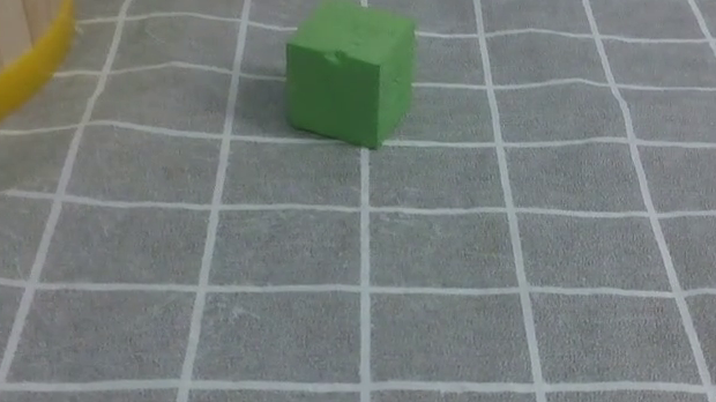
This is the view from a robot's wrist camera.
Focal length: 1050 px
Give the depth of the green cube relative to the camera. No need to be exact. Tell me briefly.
I'd say 349 mm.
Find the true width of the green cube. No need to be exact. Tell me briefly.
It's about 47 mm across.
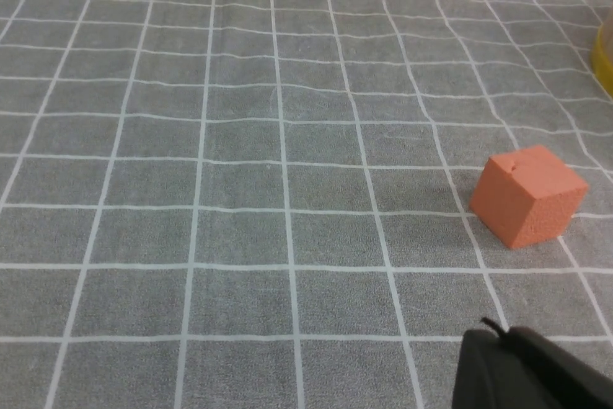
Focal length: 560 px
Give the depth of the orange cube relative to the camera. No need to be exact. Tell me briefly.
I'd say 266 mm.
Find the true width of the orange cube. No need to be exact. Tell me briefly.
It's about 55 mm across.
